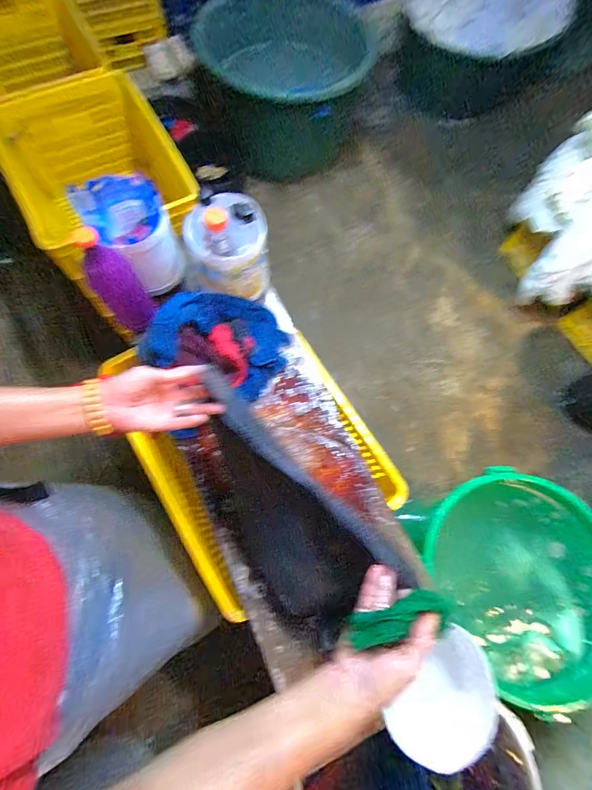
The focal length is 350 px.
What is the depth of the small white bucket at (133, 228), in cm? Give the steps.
Endpoints: (98, 177), (175, 288)
True size ~ 27.3 cm
Size in the image = sqrt((175 - 98)**2 + (288 - 177)**2) = 135 px
Depth = focal length * true size / size in the image = 350 * 27.3 / 135 = 70.8 cm
